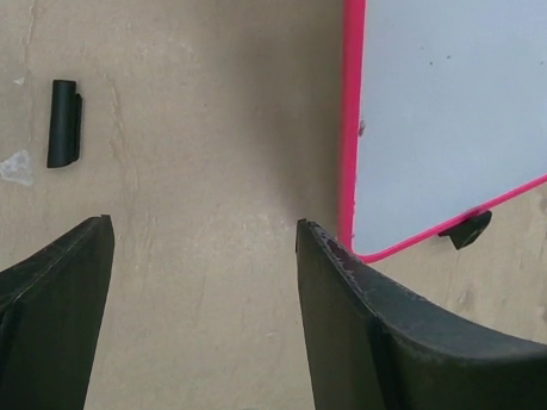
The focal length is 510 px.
Along the tool's pointing axis, how far past the tip is the small black cap near <63, 123>? In m, please. Digits only.
0.089
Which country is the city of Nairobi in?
Nairobi is in Kenya.
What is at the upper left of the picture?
It's a small black cylindrical object that looks like a pen cap with a clip.
Tell me if the small black cap near <63, 123> is further right than the fingers. (yes/no)
no
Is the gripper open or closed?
It's open.
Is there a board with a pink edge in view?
Yes, there is.
